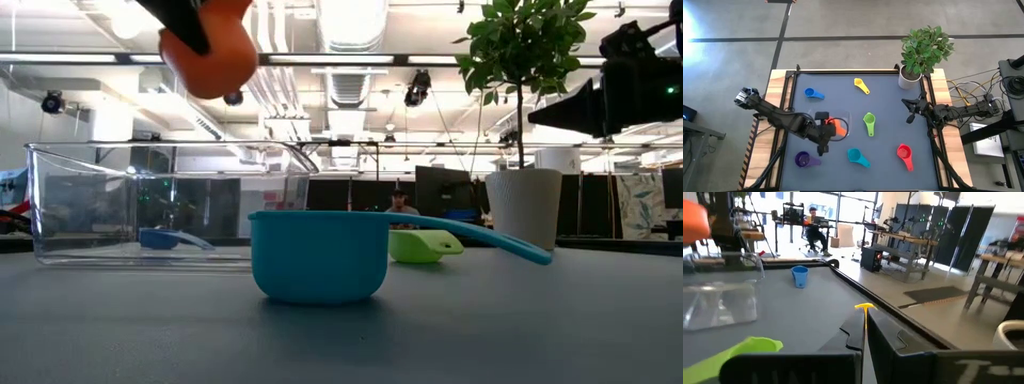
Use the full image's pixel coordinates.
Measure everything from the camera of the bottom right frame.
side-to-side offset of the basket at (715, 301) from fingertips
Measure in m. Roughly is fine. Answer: 0.29 m to the left.
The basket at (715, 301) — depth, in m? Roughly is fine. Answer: Approx. 0.34 m.
